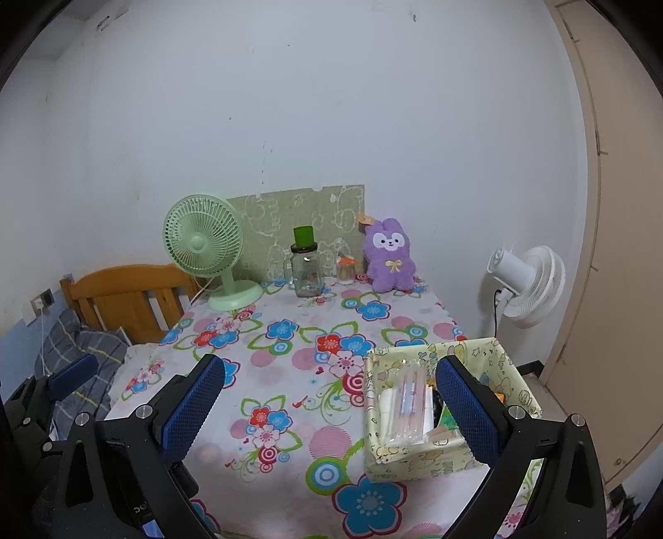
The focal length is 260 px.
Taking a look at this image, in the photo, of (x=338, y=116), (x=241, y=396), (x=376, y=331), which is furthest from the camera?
(x=338, y=116)

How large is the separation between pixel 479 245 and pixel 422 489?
2.635 feet

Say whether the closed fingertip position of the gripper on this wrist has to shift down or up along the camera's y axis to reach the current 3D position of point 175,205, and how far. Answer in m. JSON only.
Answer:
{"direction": "up", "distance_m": 0.223}

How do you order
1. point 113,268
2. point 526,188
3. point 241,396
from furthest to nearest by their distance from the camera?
point 113,268 → point 526,188 → point 241,396

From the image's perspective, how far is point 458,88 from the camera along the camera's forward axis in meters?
0.564

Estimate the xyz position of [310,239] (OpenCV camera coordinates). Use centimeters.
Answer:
(-4.8, -11.4, 65.0)

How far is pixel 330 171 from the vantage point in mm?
694

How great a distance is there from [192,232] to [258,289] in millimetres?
274

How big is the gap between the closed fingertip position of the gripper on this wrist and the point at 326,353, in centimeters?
35.9

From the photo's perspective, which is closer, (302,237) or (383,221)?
(302,237)

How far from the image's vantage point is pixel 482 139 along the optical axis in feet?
2.082

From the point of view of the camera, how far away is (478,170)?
26.75 inches

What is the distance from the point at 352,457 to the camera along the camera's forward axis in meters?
0.271

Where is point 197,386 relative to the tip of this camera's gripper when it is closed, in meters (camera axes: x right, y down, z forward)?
(-0.052, 0.003, -0.046)

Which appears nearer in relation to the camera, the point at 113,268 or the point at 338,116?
the point at 338,116

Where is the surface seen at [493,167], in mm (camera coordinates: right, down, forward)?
(557, -397, 671)

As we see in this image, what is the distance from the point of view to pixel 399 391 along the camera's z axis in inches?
11.30

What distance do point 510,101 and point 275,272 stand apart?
106.2 cm

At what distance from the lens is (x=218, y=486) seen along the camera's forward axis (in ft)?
0.740

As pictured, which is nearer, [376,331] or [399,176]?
[376,331]

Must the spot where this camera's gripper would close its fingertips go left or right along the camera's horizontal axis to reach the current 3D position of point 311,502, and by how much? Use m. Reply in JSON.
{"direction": "left", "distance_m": 0.022}

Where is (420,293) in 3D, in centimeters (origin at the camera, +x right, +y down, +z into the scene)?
(24.5, 2.5, 65.9)

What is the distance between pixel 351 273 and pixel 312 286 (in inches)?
5.07

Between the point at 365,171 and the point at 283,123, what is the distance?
0.927 ft

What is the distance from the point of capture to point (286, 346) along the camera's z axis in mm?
504

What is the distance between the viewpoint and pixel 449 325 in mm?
512

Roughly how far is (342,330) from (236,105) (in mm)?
708
